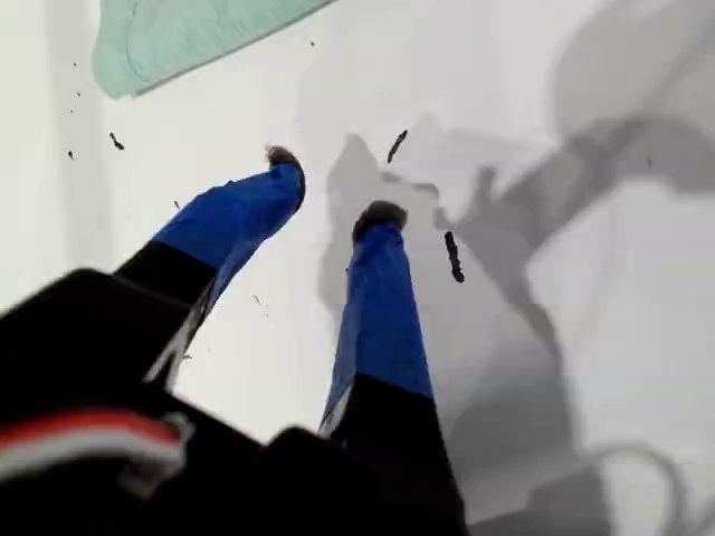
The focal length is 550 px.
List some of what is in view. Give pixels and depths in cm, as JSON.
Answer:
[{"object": "shirt", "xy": [180, 34], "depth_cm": 21.3}]

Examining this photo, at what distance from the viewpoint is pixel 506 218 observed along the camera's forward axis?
18.0 centimetres

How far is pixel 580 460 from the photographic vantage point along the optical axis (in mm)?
182

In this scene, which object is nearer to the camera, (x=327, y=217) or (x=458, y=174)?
(x=458, y=174)

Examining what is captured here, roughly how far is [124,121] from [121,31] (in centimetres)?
4.1

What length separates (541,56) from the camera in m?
0.167

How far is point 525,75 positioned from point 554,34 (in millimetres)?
13

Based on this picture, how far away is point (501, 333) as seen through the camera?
18.7cm

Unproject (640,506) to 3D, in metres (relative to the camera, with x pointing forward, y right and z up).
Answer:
(0.175, 0.091, -0.076)

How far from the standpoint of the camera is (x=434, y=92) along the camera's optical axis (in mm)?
184

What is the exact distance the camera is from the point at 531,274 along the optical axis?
0.588ft

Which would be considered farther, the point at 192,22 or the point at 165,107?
the point at 165,107

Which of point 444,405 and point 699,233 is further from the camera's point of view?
point 444,405

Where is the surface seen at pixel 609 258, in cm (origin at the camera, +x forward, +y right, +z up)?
(16.8, 7.8, 0.3)

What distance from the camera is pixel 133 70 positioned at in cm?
22.9

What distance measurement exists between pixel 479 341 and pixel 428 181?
59 mm

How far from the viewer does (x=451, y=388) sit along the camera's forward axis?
19.9cm

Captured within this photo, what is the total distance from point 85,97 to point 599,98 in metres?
0.225
